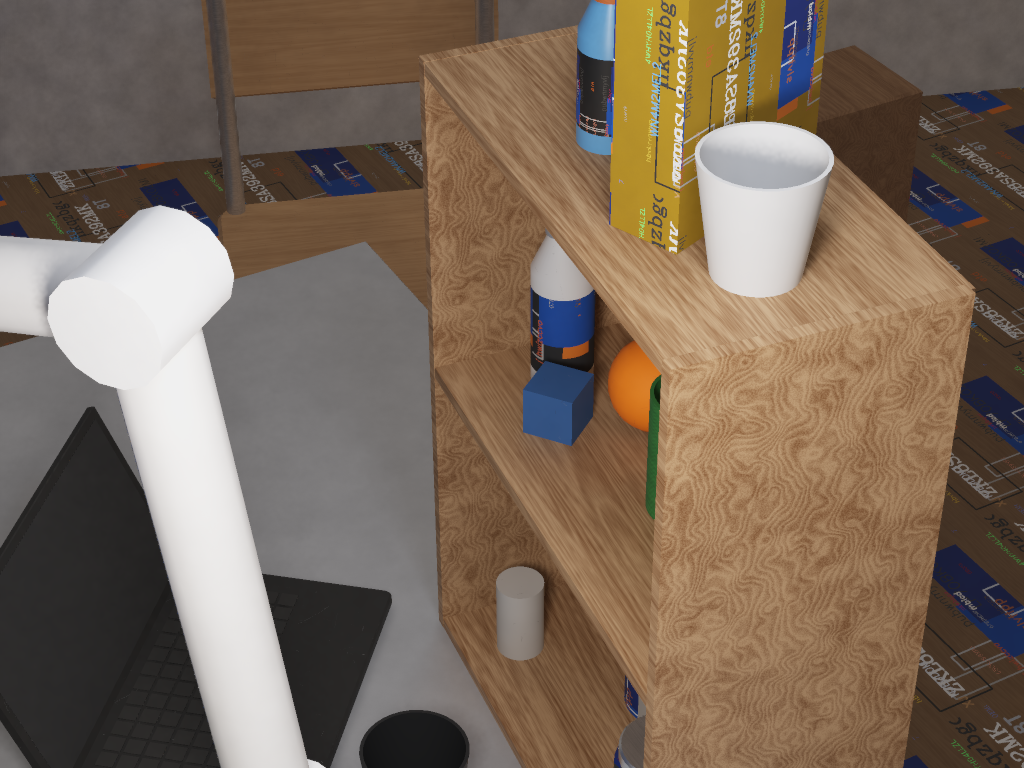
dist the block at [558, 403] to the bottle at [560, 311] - 8 centimetres
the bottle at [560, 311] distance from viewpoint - 169 centimetres
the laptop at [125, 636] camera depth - 189 centimetres
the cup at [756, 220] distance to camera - 129 centimetres
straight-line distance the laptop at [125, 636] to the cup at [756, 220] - 85 centimetres
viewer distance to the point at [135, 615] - 191 centimetres
